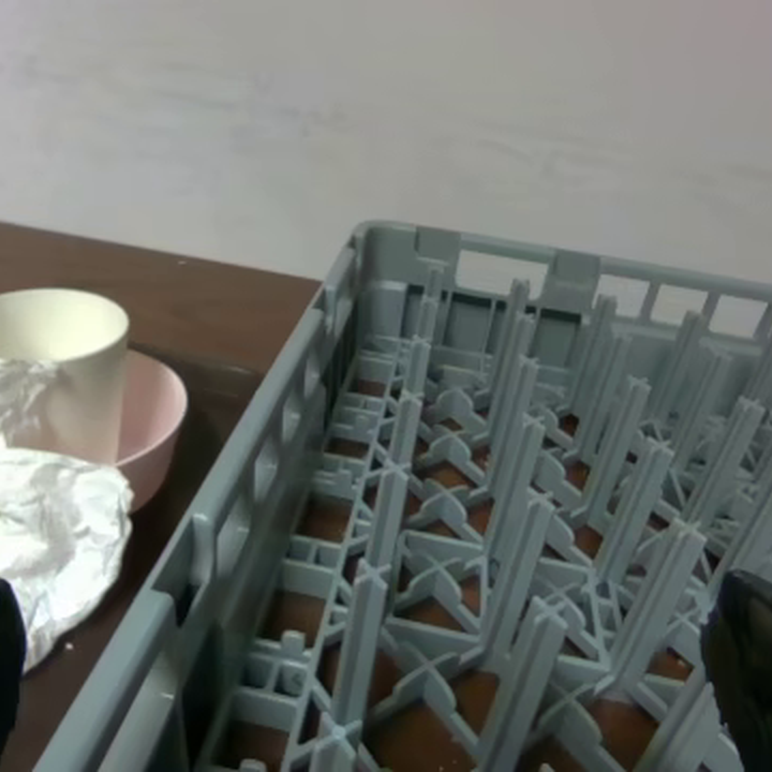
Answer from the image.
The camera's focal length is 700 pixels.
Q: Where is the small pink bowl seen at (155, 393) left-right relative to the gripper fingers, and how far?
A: left 108 mm
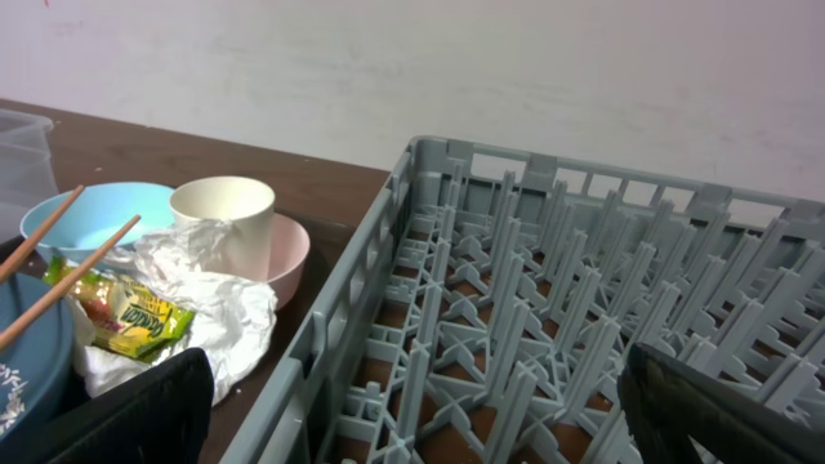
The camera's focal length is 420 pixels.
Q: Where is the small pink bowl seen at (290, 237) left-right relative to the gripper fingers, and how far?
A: left 109 mm
